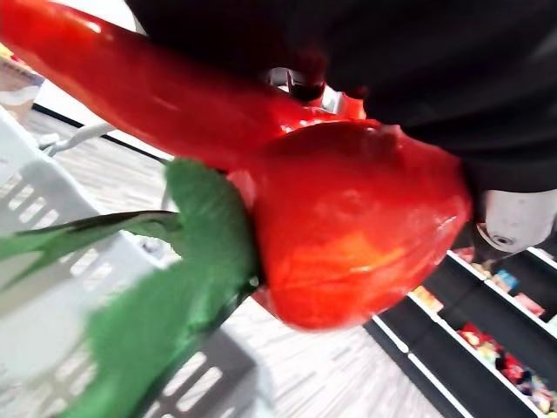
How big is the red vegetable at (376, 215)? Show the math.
Actual span ≈ 6.2 cm
Edges: (259, 242), (466, 195)
Span in the image = √((466 − 259)² + (242 − 195)²) = 212 px
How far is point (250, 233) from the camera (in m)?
0.07
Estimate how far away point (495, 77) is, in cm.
4.6
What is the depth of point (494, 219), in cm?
8.5
